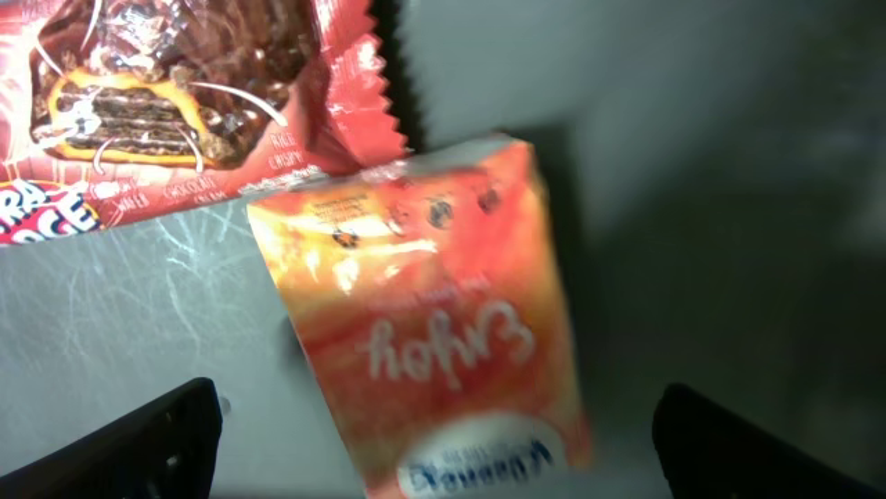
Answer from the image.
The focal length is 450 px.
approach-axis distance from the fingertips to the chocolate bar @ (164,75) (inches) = 0.7
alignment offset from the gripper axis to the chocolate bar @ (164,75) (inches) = 2.0 left and 2.6 up
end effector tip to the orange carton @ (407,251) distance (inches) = 1.5
